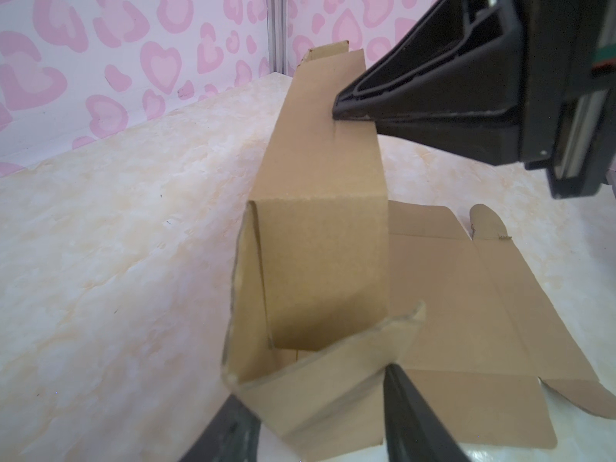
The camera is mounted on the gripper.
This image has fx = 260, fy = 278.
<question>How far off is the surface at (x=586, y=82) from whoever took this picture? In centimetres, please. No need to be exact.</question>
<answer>7 centimetres</answer>
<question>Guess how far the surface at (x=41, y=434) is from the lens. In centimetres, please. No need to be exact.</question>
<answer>18 centimetres</answer>
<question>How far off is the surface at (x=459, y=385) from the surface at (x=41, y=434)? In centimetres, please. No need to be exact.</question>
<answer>29 centimetres</answer>
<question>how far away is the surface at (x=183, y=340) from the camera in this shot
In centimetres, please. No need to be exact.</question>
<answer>22 centimetres</answer>
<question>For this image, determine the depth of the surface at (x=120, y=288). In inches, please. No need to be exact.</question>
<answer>10 inches</answer>
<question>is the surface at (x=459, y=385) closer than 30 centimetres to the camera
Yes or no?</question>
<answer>yes</answer>
